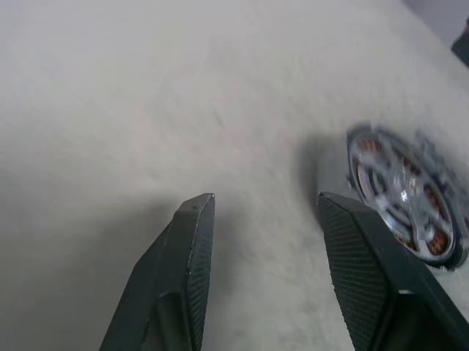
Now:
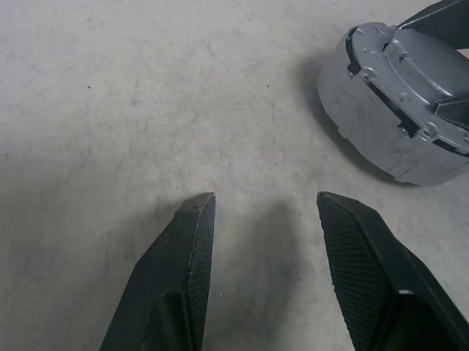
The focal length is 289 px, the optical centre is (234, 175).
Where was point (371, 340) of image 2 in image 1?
on the gripper
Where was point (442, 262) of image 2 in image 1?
hidden
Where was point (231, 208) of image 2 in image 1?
[226, 252]
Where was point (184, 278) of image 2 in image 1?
on the gripper
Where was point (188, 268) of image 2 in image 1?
on the gripper
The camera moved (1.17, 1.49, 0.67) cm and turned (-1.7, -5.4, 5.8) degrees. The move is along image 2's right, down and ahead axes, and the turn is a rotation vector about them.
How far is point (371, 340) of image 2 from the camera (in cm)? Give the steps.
In image 1: it moves with the camera, so can't triangulate
Depth by eye ≈ 6.6 cm
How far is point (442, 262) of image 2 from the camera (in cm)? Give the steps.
In image 1: hidden, so can't triangulate
Depth by eye ≈ 13.1 cm
